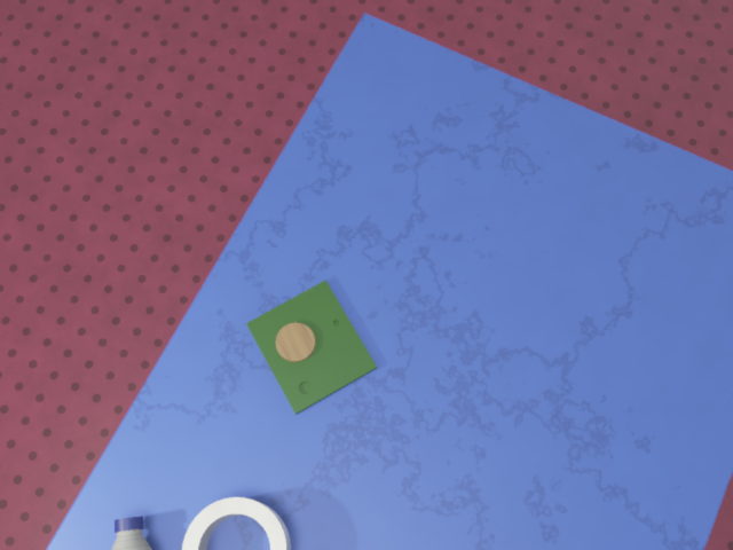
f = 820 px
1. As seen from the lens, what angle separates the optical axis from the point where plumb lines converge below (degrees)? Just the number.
18
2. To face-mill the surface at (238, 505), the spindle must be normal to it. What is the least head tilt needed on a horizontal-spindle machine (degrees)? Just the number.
90
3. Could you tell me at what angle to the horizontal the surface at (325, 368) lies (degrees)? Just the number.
0
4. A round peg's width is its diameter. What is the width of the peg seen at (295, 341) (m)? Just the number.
0.05
